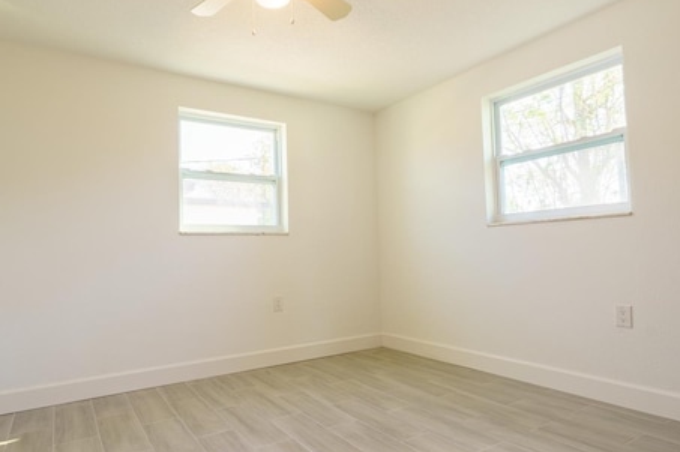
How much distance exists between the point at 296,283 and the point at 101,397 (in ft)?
5.34

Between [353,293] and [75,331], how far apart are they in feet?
7.37

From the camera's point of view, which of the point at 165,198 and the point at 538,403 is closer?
the point at 538,403

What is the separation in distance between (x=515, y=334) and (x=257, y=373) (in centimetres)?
186

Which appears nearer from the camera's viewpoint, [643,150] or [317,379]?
[643,150]

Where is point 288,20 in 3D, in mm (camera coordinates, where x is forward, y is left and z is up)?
(2400, 301, 1181)

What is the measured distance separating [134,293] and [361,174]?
2.27 m

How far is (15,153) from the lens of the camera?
2.42 m

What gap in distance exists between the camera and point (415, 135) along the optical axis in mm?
3720

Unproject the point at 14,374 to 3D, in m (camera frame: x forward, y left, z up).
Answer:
(2.30, 1.92, -0.88)

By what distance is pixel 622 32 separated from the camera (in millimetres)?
2452

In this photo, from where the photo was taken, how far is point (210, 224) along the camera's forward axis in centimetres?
318

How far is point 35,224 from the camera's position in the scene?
244 cm

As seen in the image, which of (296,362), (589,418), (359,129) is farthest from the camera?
(359,129)

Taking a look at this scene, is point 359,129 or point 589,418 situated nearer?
point 589,418

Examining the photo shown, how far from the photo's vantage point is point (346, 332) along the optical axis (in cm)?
378

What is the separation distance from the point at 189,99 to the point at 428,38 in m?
1.75

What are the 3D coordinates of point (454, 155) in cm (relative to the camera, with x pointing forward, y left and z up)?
(337, -89, 56)

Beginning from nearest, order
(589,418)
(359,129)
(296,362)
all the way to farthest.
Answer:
(589,418)
(296,362)
(359,129)

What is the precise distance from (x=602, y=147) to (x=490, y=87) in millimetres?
884

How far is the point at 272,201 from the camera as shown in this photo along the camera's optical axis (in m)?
3.52

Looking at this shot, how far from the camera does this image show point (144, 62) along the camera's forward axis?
2811 millimetres

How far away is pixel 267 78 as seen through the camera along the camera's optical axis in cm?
320
